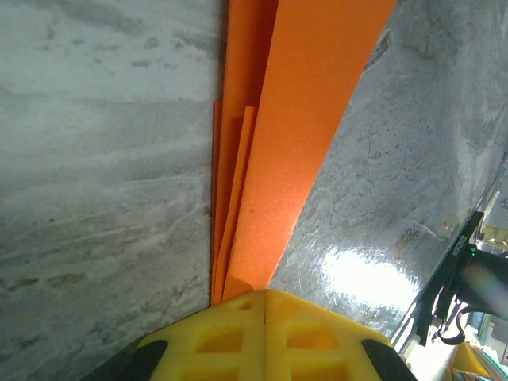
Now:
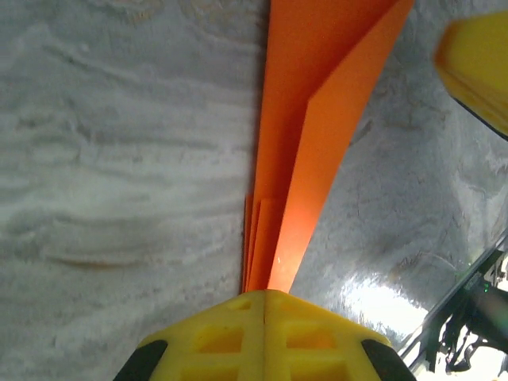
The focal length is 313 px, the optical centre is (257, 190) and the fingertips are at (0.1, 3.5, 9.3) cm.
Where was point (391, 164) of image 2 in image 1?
[405, 105]
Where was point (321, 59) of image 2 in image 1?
out of view
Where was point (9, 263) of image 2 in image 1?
out of view
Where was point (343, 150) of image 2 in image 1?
[357, 73]
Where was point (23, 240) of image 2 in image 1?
out of view
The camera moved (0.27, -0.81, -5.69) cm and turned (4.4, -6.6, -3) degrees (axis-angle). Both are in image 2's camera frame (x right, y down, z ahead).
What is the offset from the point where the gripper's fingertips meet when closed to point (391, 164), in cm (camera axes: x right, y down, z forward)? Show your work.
Match in image 1: (405, 105)
Lens distortion: small
With the camera's turn undone = (405, 105) rotated by (-4.4, 6.6, 3) degrees = (453, 135)
Parallax in x = 453 − 391 = 62 px
Pixels from centre = 453 − 257 = 196 px
Depth = (focal length × move right − pixels from centre × move ahead) ÷ parallax = (313 × 0.27 − 196 × (-5.69)) ÷ 62 = (84.51 − (-1115.24)) ÷ 62 = 1199.75 ÷ 62 = 19.4 cm
Right of the camera = (x − centre x) × depth ÷ focal length = (391 − 257) × 19.4 ÷ 313 = 8.3 cm
Down from the camera = (y − centre y) × depth ÷ focal length = (164 − 190) × 19.4 ÷ 313 = -1.6 cm
From the fingertips = (right, down, depth) − fingertips = (8.3, -1.6, 19.4) − (0.1, 3.5, 9.3) = (8.2, -5.1, 10.1) cm
Between the fingers? no
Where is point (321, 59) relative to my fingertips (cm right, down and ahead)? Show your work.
Match in image 1: out of view, so can't triangulate
Depth by eye ≈ 12.5 cm
Right of the camera = (x − centre x) × depth ÷ focal length = (321 − 257) × 12.5 ÷ 313 = 2.6 cm
Down from the camera = (y − centre y) × depth ÷ focal length = (59 − 190) × 12.5 ÷ 313 = -5.2 cm
From the fingertips = (right, down, depth) − fingertips = (2.6, -5.2, 12.5) − (0.1, 3.5, 9.3) = (2.5, -8.7, 3.2) cm
Between the fingers? no
